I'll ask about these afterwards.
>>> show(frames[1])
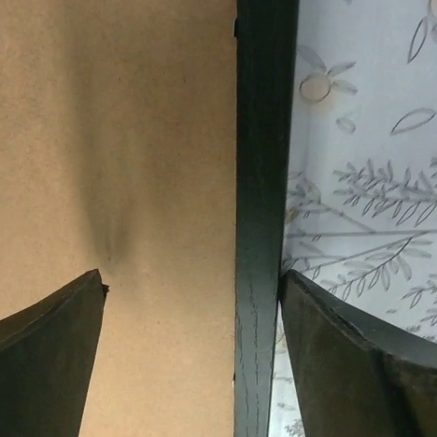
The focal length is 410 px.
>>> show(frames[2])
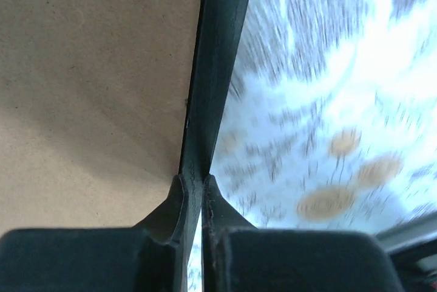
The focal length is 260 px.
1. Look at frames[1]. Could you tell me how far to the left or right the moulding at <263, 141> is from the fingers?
22 mm right, approximately.
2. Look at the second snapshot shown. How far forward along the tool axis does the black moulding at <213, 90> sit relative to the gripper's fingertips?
About 19 mm along the axis.
